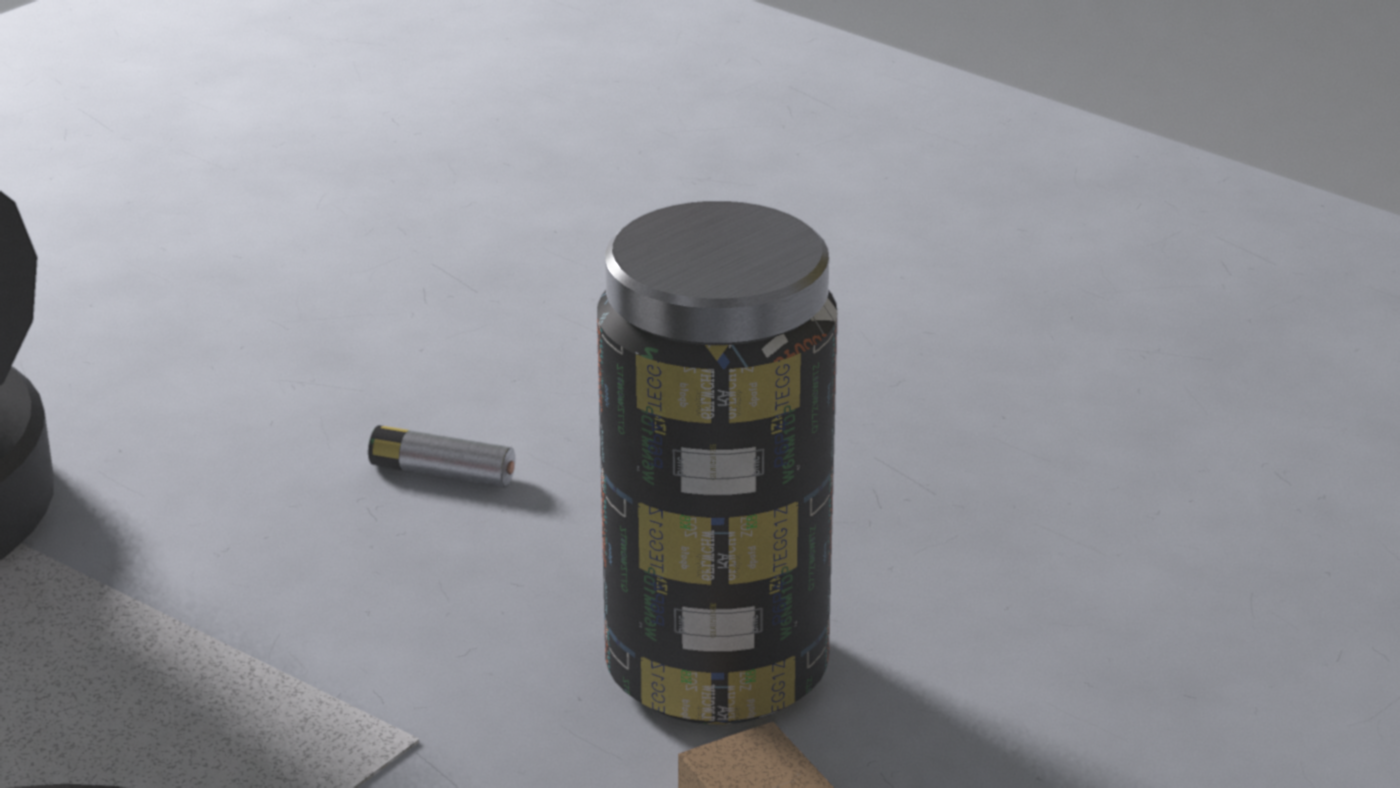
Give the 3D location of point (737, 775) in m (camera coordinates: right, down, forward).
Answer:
(0.011, 0.109, 0.810)

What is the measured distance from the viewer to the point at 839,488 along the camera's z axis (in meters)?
0.979

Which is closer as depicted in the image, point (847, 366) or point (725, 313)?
point (725, 313)

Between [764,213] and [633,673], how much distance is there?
5.75 inches

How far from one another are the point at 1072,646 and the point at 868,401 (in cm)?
16.3

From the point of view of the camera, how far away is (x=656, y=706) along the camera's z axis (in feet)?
2.820

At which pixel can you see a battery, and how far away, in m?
(441,456), 0.977 m

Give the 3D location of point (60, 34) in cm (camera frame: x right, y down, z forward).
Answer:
(-29.8, -16.8, 132.0)

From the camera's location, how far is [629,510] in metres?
0.831

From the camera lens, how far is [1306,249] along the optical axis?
3.710 feet

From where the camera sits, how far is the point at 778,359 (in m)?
0.797

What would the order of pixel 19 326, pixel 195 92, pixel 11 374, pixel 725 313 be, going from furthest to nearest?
1. pixel 195 92
2. pixel 11 374
3. pixel 19 326
4. pixel 725 313

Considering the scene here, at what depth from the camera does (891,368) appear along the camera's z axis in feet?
3.445

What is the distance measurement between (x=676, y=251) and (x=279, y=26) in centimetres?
56.5

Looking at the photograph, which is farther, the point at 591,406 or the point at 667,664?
the point at 591,406

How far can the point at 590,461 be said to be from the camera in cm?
99.5

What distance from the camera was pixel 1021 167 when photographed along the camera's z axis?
1.195m
